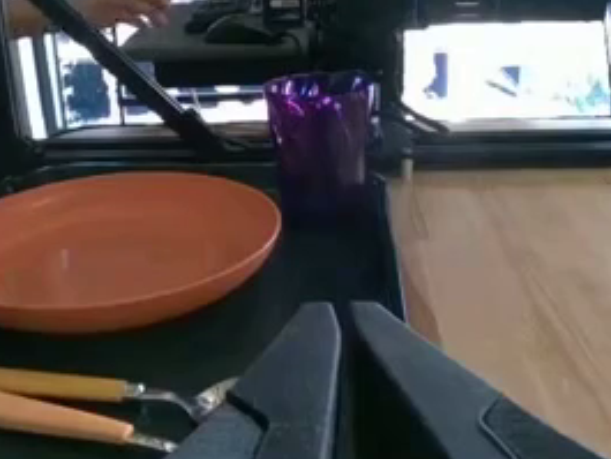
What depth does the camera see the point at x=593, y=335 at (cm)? 46.8 cm, roughly.
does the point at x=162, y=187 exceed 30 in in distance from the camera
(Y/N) N
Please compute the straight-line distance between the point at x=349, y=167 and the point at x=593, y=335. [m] Just about 0.247 m.
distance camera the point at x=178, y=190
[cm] Looks like 63.0 cm.
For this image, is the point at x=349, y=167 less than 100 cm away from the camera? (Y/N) Y
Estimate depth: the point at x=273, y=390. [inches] The point at x=273, y=390 sits about 3.1 in away.
